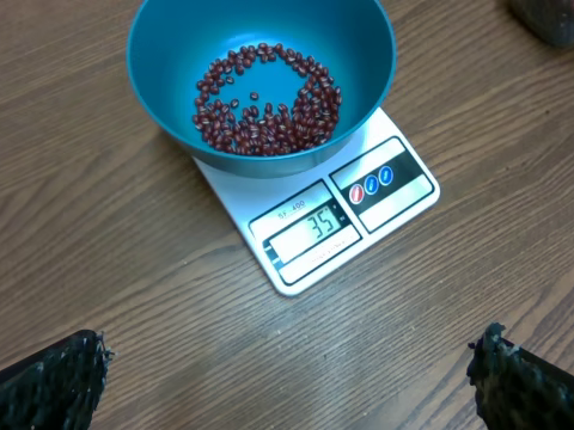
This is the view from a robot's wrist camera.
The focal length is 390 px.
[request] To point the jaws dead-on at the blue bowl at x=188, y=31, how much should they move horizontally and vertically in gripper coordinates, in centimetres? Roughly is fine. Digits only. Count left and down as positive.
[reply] [8, -7]
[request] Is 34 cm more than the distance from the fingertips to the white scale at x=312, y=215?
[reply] Yes
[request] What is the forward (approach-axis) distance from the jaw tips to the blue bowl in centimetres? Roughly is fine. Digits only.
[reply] 24
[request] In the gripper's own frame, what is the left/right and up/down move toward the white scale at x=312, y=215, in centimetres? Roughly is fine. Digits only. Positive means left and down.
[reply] [-1, 6]
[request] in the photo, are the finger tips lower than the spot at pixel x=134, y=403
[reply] No
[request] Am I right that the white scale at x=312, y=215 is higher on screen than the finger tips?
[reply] Yes
